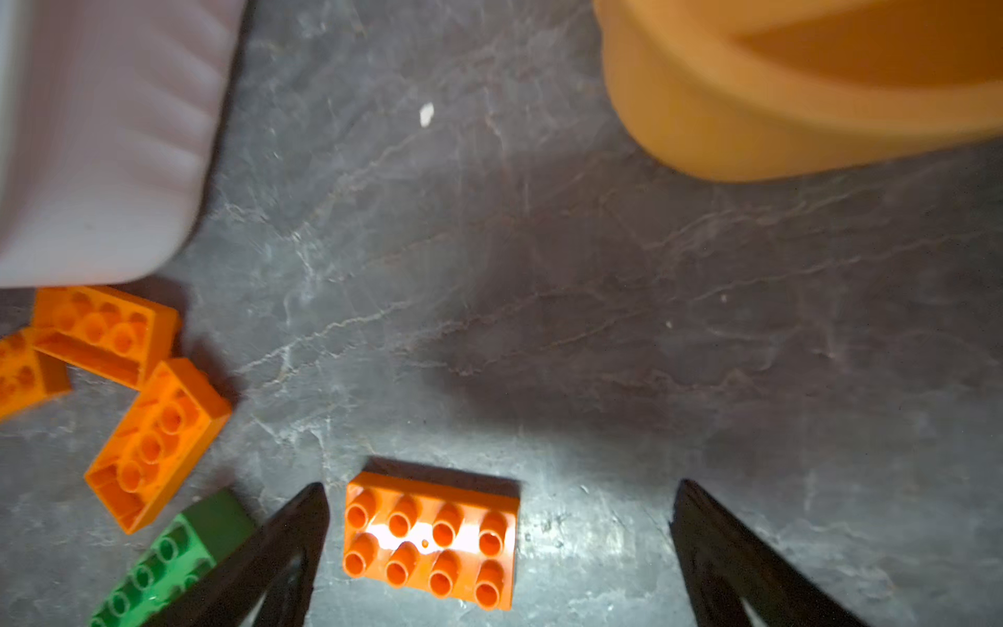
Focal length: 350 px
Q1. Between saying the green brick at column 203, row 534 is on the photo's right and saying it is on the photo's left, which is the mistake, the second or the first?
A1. the first

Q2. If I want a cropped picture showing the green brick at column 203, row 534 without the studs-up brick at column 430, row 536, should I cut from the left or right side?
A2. right

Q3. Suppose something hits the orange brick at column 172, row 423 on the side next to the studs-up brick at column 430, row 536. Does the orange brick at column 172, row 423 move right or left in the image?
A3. left

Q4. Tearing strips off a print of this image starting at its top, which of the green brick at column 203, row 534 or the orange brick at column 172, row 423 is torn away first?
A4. the orange brick

